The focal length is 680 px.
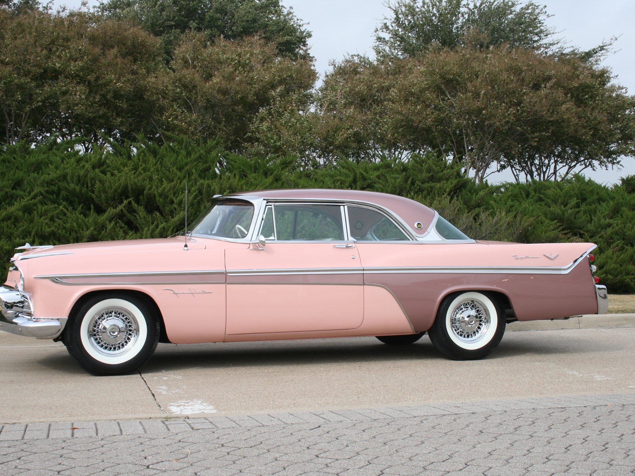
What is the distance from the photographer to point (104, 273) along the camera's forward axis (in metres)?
6.05

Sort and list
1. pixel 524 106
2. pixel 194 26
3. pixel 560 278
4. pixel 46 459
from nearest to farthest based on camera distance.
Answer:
pixel 46 459, pixel 560 278, pixel 524 106, pixel 194 26

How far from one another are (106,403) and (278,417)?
53.9 inches

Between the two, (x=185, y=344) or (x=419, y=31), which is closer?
(x=185, y=344)

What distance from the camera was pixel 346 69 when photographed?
30.8m

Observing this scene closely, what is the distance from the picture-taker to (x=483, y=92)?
24.8 metres

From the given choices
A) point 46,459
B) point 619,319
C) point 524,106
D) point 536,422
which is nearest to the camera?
point 46,459

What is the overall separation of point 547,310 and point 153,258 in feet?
13.1

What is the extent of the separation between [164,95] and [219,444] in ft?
76.1

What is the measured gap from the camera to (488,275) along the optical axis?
6.94 meters

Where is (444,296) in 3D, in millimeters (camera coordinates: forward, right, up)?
(6930, 1290, -595)

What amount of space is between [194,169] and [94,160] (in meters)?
1.94

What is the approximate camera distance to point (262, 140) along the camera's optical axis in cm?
2605

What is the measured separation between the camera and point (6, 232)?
36.9 ft

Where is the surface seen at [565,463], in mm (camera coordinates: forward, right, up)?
(3793, 1376, -1253)

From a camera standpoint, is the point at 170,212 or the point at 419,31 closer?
the point at 170,212

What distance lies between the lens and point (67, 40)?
22906 mm

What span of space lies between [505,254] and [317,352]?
231 centimetres

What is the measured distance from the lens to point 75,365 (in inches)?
265

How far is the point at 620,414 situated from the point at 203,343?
193 inches

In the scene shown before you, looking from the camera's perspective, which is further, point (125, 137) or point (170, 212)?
point (125, 137)

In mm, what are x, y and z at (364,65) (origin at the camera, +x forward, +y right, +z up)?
(31688, 2201, 8000)

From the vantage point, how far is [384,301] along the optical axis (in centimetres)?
666
